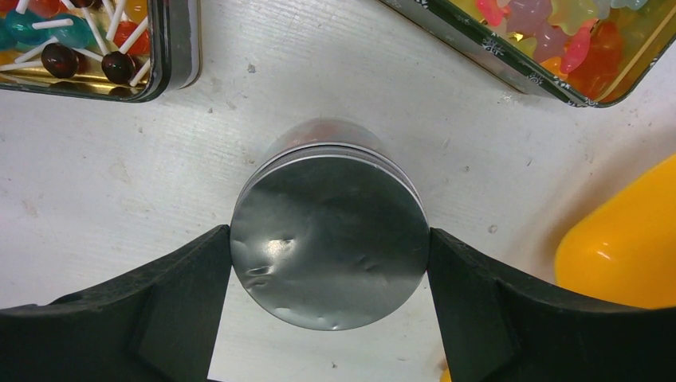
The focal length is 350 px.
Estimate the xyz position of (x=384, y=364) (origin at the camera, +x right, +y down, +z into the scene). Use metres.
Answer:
(0.037, 0.131, 0.258)

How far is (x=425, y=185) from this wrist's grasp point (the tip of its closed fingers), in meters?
0.082

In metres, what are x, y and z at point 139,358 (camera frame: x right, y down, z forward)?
(-0.043, 0.037, 0.075)

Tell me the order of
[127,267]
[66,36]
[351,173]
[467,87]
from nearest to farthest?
[351,173] < [66,36] < [467,87] < [127,267]

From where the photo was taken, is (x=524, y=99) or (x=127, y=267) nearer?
(x=524, y=99)

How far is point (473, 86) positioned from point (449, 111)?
0.018 m

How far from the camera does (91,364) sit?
6.1cm

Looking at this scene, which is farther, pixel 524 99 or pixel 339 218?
pixel 524 99

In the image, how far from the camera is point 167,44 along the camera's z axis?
127mm

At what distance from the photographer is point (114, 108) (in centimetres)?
17.9

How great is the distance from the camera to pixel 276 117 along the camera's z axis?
0.610 ft

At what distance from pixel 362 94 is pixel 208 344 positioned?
13.6 centimetres

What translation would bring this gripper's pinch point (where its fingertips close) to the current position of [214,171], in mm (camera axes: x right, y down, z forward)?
(-65, -29, 46)

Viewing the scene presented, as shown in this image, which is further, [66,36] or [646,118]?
[646,118]

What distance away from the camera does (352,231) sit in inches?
5.30

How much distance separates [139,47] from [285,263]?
0.119 metres

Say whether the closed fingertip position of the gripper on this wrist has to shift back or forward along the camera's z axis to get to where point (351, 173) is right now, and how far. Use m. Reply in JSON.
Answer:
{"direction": "back", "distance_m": 0.020}

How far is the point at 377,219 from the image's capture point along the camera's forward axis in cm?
13.4

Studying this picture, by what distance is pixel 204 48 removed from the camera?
6.74 inches

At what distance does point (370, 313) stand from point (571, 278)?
0.149 meters

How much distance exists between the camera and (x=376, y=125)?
0.626 feet

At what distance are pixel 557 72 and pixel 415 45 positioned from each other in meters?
0.071

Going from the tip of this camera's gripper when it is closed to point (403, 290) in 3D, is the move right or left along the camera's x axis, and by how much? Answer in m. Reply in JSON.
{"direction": "right", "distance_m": 0.031}

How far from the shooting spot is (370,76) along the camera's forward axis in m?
0.181

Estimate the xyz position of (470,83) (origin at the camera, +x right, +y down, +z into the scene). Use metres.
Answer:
(0.073, -0.058, 0.185)

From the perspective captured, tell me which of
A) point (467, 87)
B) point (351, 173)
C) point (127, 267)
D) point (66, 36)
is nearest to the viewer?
point (351, 173)

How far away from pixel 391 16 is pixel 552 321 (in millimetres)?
155
